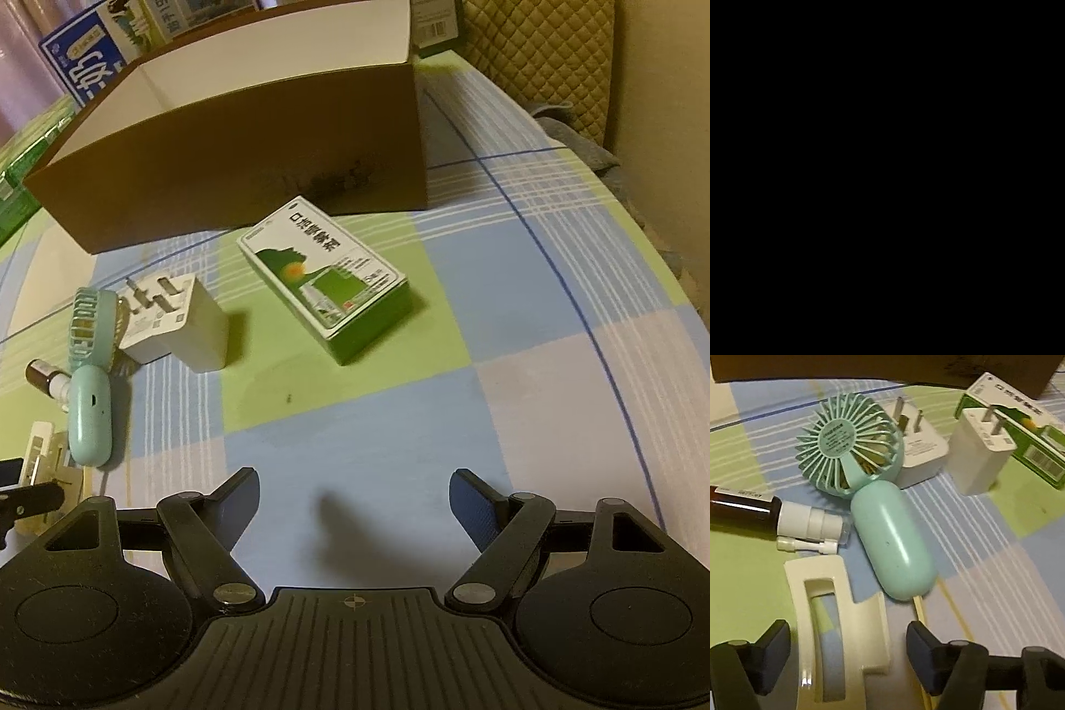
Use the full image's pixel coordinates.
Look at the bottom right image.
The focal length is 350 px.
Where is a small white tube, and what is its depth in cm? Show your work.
Position in the image: (807, 545)
Endpoints: (776, 543), (838, 549)
Span in the image = sqrt((838 - 776)**2 + (549 - 543)**2) = 62 px
True span ~ 3.6 cm
Depth = focal length * true span / span in the image = 350 * 3.6 / 62 = 20.3 cm
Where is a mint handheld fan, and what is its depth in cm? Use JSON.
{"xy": [863, 489], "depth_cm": 19.4}
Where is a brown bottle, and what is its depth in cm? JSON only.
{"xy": [739, 508], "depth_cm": 19.1}
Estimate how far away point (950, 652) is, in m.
0.103
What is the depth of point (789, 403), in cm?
26.6
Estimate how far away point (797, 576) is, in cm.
16.4
